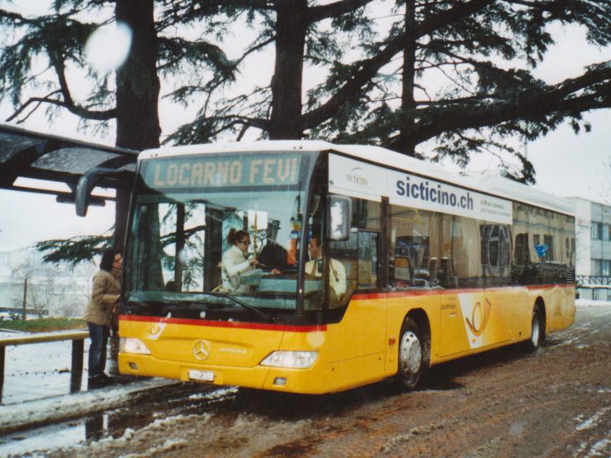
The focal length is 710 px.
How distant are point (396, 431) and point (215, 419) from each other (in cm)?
187

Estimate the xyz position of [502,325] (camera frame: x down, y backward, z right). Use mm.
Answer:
(1599, -11758, 3258)

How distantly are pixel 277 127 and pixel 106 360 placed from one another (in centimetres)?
671

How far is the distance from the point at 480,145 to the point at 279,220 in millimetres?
12428

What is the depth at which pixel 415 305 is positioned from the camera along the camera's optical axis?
8867 millimetres

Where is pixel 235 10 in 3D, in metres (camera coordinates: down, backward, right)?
(-4.43, -14.48, -1.41)

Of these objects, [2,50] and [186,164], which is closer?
[186,164]

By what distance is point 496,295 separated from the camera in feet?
37.8

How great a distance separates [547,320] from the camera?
1418cm

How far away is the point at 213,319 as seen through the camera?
7.19 meters

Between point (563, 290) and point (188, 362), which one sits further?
point (563, 290)

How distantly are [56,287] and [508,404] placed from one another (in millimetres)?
74395

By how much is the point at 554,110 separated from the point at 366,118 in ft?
18.7

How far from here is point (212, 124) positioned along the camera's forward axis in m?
15.0

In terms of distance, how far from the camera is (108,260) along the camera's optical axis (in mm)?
9439

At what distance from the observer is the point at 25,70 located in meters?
11.4

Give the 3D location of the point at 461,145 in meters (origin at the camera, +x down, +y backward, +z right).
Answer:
(-2.17, -18.59, 4.09)

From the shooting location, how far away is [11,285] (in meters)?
72.7

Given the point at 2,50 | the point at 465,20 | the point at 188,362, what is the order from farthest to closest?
the point at 465,20
the point at 2,50
the point at 188,362

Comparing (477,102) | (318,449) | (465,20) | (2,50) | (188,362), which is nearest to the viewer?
(318,449)

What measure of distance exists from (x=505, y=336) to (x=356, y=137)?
5.42 m

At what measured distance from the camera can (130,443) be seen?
624cm
